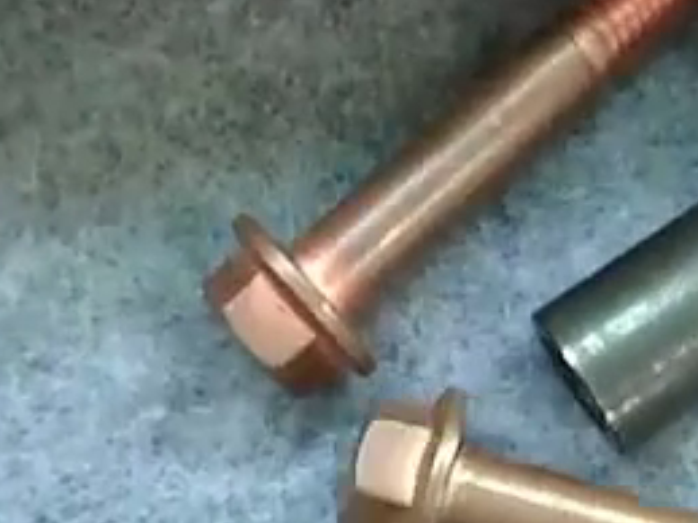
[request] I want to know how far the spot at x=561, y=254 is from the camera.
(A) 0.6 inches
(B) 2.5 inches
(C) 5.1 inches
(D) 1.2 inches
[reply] (C) 5.1 inches
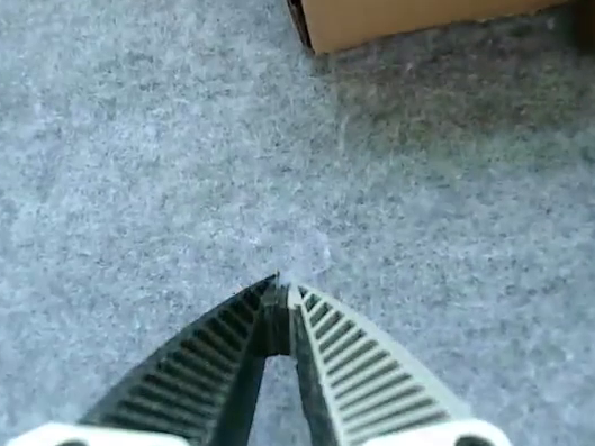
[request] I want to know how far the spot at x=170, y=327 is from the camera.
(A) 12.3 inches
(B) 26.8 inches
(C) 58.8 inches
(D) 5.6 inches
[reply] (D) 5.6 inches
